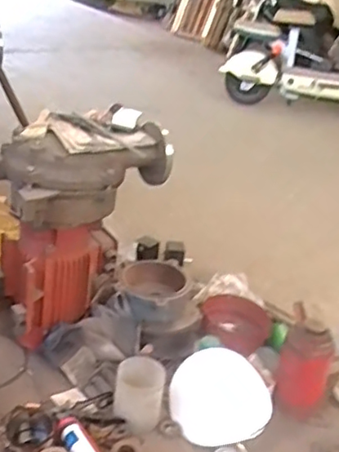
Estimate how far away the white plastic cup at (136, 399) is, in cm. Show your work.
Edge pixels: (144, 355), (133, 433)
True size ~ 18.3 cm
Apparent size = sqrt((144 - 133)**2 + (433 - 355)**2) = 79 px
Focal length ~ 580 px
Depth = focal length * true size / apparent size = 580 * 18.3 / 79 = 134.4 cm
